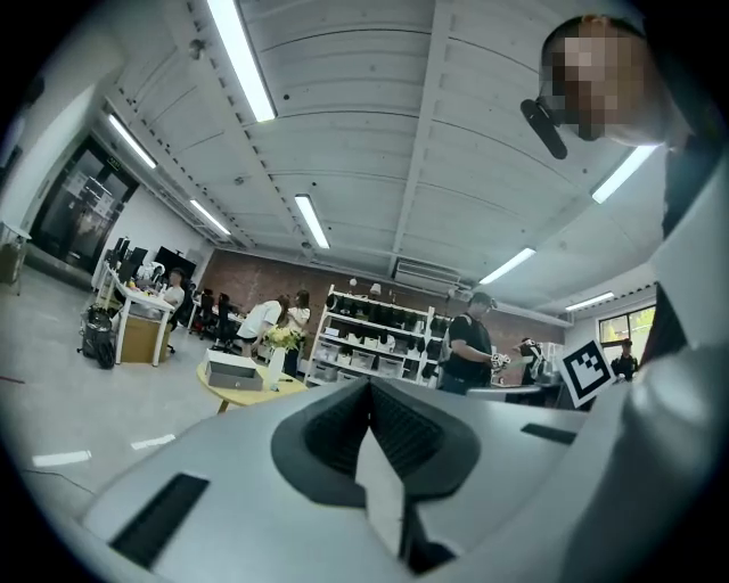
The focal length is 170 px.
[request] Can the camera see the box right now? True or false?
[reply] True
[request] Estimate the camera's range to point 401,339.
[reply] I'd estimate 10.1 feet.
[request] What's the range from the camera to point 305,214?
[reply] Depth: 7.3 feet.
